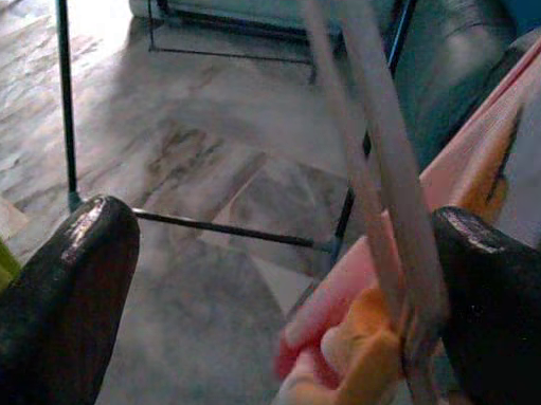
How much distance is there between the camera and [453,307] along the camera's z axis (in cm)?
7.9

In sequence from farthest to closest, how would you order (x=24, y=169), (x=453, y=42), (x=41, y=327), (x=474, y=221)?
(x=24, y=169) > (x=453, y=42) > (x=474, y=221) > (x=41, y=327)

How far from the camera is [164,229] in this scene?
0.873 m

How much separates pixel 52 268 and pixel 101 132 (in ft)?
3.413

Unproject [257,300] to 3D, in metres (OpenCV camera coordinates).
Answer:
(-0.024, 0.185, 0.808)

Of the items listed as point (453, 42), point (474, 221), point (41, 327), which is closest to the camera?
point (41, 327)

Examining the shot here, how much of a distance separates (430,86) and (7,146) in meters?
0.906

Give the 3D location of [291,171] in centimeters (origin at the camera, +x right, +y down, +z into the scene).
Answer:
(4.9, -7.2, 101.5)

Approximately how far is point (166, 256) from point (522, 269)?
2.666 ft

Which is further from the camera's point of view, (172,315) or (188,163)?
(188,163)

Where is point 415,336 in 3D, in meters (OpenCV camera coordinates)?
(0.028, 0.026, 0.084)

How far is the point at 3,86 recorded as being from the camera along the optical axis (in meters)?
1.068

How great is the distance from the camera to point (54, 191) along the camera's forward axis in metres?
0.892

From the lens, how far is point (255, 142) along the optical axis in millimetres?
1066

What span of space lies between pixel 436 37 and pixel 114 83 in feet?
2.622

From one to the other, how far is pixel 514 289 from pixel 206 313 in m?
0.753

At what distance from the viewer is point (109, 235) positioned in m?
0.079

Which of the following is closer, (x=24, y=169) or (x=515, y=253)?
(x=515, y=253)

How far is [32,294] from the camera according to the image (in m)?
0.061

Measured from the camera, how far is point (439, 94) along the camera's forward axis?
73.3cm

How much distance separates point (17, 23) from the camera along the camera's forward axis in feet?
4.063

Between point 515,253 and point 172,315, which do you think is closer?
point 515,253

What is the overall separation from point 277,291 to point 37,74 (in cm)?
86.7
